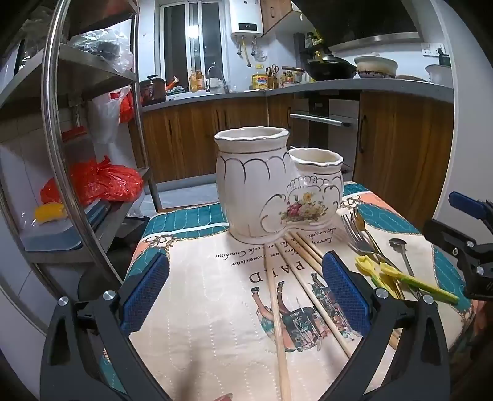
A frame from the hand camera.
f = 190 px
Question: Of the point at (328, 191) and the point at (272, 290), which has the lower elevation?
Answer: It's the point at (272, 290).

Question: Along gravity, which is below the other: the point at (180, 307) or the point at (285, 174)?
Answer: The point at (180, 307) is lower.

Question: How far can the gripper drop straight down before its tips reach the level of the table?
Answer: I'd estimate 67mm.

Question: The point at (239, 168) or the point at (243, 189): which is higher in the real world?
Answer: It's the point at (239, 168).

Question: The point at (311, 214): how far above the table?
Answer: It's 28mm up.

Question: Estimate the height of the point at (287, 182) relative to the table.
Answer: Its height is 79mm.

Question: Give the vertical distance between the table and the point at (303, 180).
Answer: It's 74mm up.

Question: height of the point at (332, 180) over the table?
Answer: Its height is 73mm.

